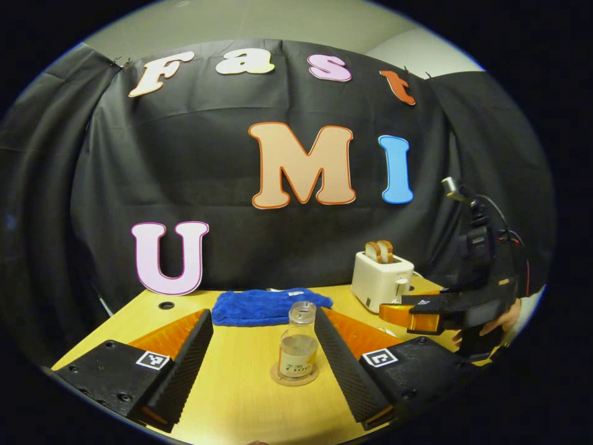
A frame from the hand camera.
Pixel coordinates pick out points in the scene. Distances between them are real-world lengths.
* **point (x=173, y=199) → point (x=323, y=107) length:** 0.637 m
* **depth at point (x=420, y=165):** 0.709 m
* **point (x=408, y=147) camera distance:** 0.682 m
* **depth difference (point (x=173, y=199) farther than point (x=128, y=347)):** 0.484 m
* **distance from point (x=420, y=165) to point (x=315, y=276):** 0.691 m
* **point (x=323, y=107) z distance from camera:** 0.604 m
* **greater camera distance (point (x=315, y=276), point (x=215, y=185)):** point (x=315, y=276)
